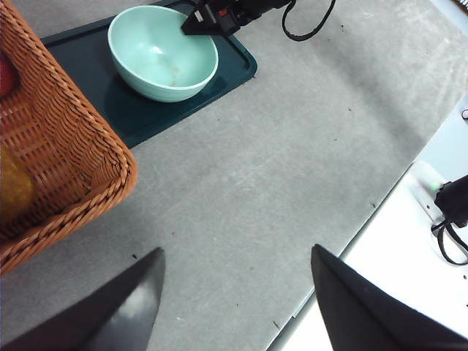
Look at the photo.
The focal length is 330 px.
Q: Where along the depth axis is the basket, counting from the camera?
A: approx. 32.2 centimetres
Q: please estimate depth for the bowl
A: approx. 43.0 centimetres
Q: check: width of the bowl < 5 centimetres?
A: no
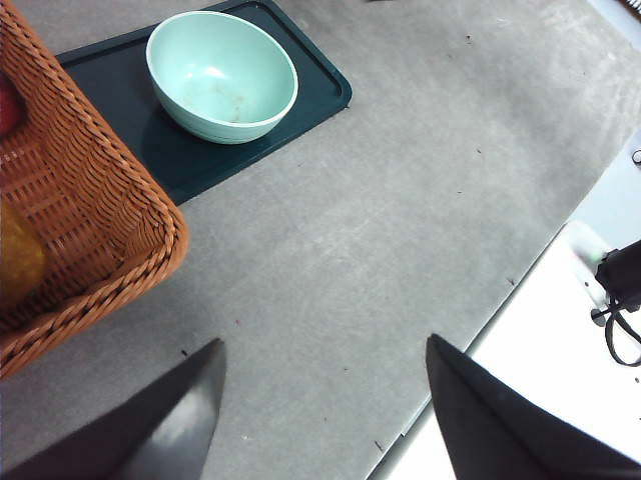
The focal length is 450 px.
Q: Where along the depth axis is the bowl, counting from the camera?
A: approx. 43.2 centimetres
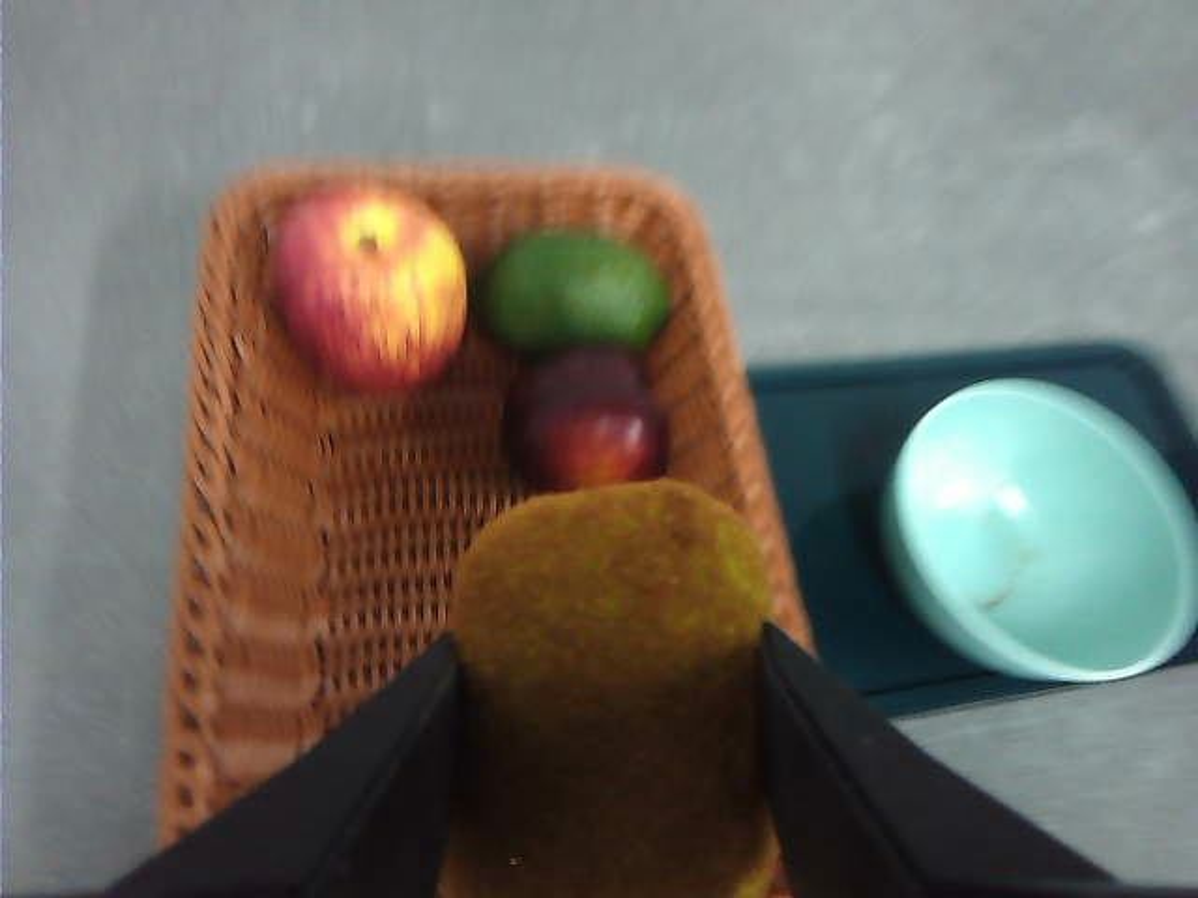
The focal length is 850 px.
Q: Where along the depth axis is the green fruit @ column 564, row 289, counting from the camera?
A: approx. 33.6 centimetres
